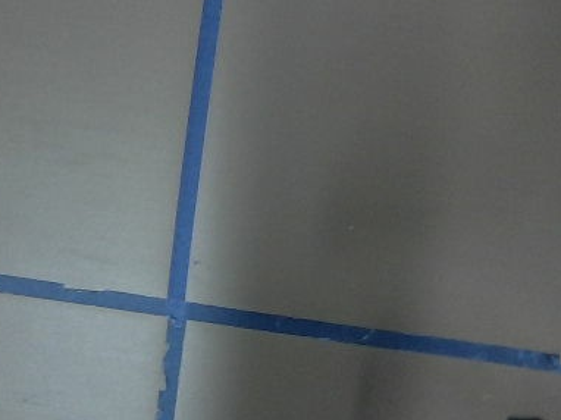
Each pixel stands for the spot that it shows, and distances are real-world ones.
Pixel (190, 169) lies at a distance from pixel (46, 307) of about 4.4 inches.
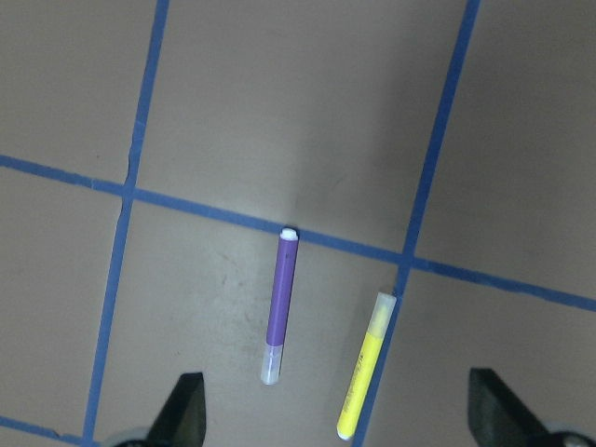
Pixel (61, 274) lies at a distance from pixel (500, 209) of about 14.9 inches.
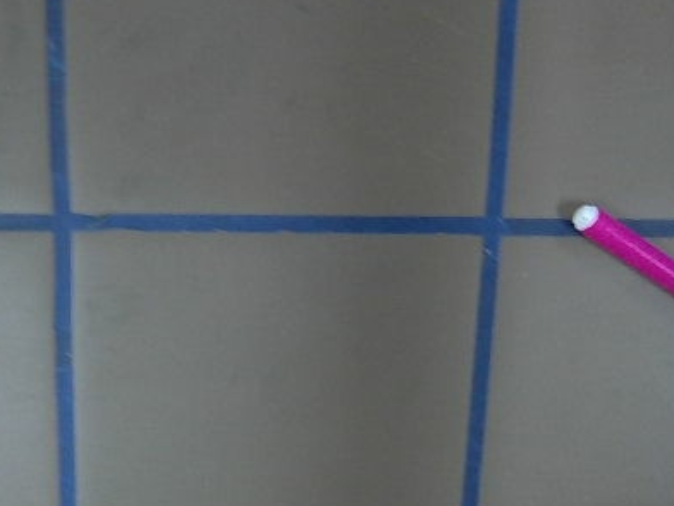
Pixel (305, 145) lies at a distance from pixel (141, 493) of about 8.8 inches.
